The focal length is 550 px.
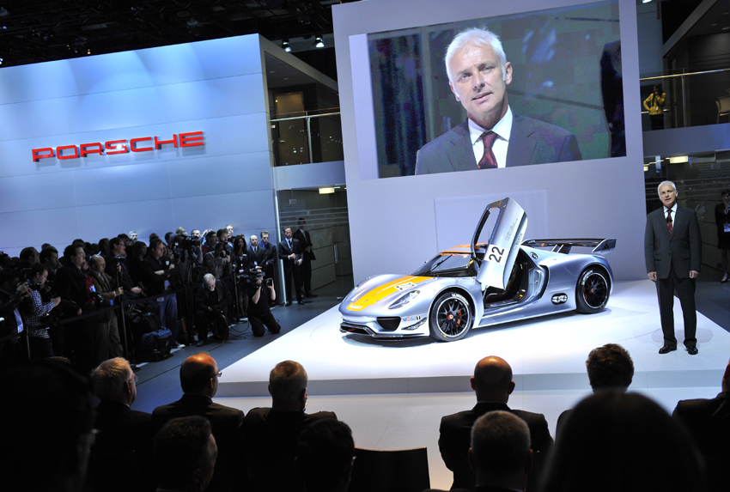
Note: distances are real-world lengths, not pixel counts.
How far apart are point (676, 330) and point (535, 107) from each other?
17.6ft

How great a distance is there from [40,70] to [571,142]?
12.6 metres

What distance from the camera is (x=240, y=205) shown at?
13.0m

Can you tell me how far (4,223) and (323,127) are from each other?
8.55 metres

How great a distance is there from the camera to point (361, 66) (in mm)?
10969

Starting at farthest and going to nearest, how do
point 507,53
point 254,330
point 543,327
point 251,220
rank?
point 251,220, point 507,53, point 254,330, point 543,327

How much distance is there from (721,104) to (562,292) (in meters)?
7.39

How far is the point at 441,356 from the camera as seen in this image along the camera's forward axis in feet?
19.4

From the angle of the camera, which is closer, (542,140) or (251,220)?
(542,140)

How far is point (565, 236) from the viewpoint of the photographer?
1051cm

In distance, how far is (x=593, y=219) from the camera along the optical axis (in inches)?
408

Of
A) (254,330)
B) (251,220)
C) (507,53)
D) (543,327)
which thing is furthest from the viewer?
(251,220)

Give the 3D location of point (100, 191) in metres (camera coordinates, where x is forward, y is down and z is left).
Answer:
(13.58, -1.34, 6.56)

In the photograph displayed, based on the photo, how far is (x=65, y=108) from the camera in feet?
44.5

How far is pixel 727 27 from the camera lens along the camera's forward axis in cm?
1442

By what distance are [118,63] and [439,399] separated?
12.1m

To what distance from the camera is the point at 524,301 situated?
272 inches

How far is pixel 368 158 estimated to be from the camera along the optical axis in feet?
36.4

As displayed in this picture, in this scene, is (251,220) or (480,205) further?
(251,220)

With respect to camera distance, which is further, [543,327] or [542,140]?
[542,140]

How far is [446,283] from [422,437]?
8.12 ft

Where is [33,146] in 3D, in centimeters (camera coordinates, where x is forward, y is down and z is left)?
(1374, -250, 830)

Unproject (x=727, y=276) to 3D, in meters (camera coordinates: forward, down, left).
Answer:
(10.42, 0.57, -6.90)
